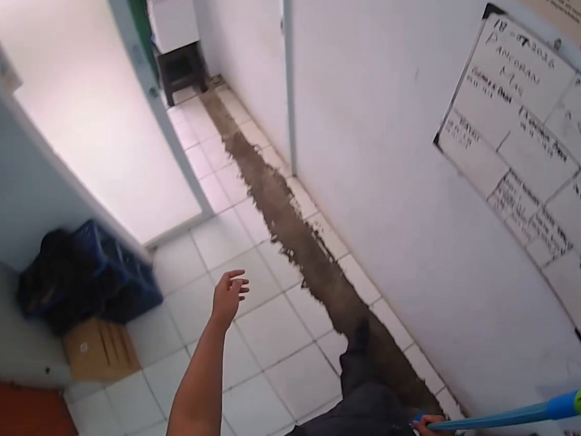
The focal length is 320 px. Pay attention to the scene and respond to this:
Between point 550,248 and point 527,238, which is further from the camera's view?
point 527,238

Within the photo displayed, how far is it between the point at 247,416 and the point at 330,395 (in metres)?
0.42

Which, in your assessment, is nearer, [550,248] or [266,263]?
[550,248]

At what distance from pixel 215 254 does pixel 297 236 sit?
474mm

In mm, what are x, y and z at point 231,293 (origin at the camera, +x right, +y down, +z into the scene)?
(-135, 170, 693)

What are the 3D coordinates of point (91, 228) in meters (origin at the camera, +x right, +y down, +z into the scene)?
(-0.827, 0.044, 1.118)

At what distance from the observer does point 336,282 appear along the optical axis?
163.0cm

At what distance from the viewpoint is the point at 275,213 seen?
184.1 cm

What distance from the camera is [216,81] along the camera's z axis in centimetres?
244.7

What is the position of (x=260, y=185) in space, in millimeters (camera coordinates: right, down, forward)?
(-186, -199, 1935)

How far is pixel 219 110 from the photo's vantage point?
228.9cm

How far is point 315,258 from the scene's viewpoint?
5.634 feet

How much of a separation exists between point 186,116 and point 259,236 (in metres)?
1.21

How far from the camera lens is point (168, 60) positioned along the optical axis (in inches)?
82.87

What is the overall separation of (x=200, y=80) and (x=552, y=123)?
8.114 feet

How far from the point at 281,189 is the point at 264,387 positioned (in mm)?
1121

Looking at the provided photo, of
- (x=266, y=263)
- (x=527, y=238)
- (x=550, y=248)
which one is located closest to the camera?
(x=550, y=248)

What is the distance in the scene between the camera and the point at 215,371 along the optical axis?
52.8 cm

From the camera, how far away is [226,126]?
2.20 metres

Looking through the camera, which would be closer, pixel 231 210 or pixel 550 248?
pixel 550 248

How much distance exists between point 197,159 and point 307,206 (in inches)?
32.62

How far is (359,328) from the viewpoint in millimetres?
1466

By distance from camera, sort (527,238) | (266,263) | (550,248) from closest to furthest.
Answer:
1. (550,248)
2. (527,238)
3. (266,263)
